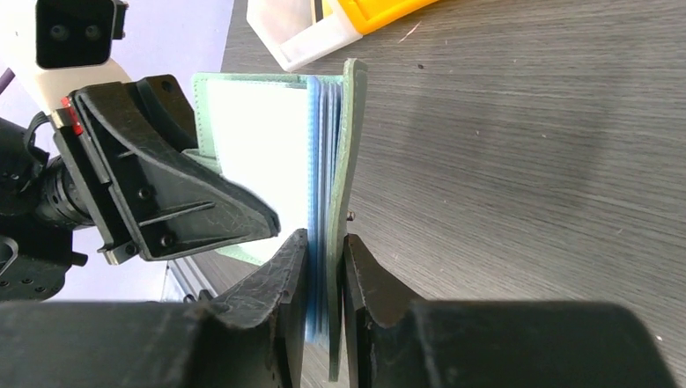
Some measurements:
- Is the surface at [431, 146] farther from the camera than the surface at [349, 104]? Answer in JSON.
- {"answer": true}
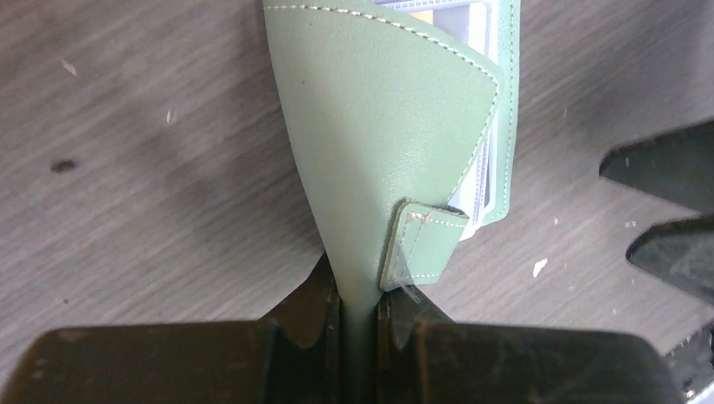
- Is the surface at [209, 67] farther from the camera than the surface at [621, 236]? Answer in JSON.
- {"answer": false}
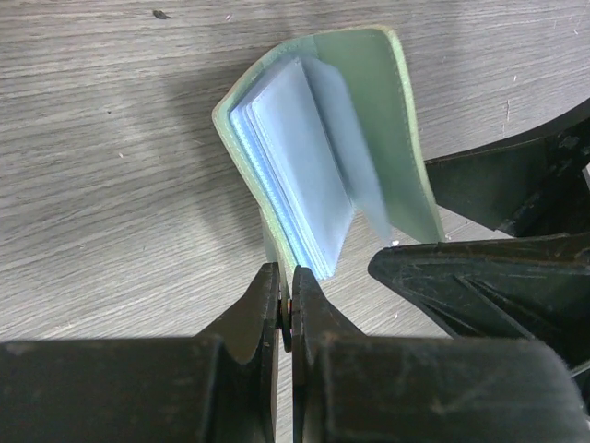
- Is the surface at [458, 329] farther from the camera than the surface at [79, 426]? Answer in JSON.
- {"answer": true}
